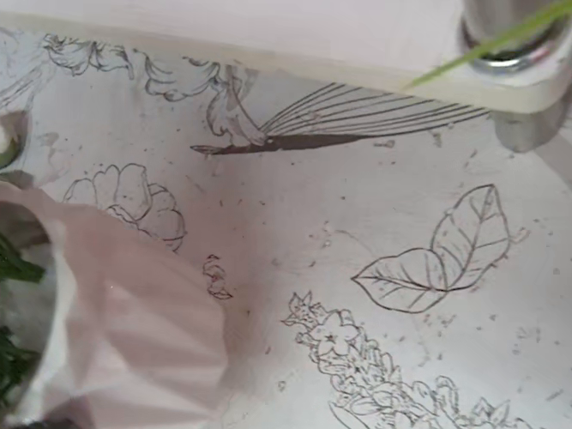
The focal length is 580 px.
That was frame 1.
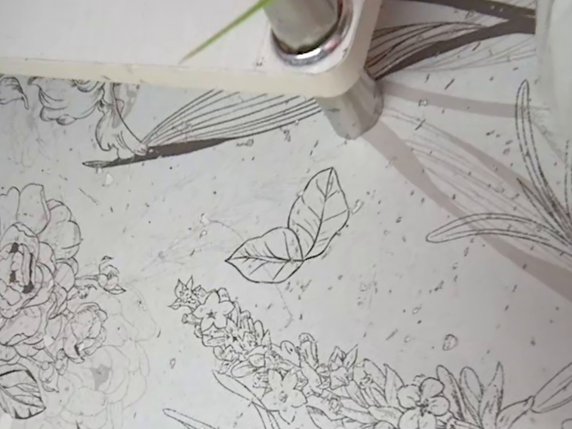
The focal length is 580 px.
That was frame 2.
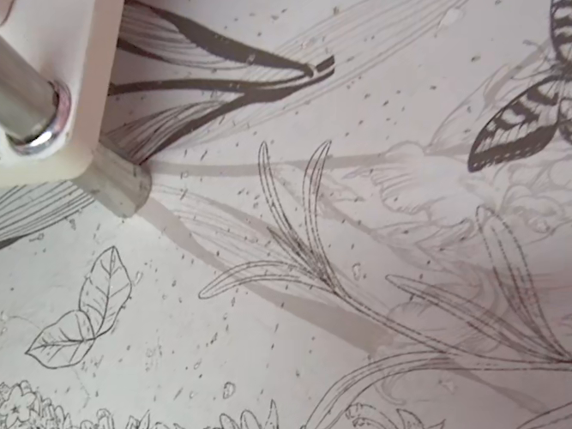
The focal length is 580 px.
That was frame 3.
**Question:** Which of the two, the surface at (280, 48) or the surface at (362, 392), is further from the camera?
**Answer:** The surface at (280, 48)

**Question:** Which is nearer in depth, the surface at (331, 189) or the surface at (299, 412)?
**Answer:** The surface at (299, 412)

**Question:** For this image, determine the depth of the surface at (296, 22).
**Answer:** 29.5 cm

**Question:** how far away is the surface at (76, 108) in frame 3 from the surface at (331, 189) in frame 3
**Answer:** 10.6 cm

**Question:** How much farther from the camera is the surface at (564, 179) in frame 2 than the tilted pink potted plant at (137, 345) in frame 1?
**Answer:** 5.9 cm

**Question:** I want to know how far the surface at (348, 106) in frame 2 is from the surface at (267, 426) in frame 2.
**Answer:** 13.6 cm

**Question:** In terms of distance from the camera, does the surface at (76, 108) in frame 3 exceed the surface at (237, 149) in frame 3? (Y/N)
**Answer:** N

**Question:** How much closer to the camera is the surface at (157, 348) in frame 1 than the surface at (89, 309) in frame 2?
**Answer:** 12.4 cm

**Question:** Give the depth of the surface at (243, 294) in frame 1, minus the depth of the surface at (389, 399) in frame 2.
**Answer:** 4.3 cm

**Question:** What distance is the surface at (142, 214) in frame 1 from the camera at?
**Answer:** 32.4 cm

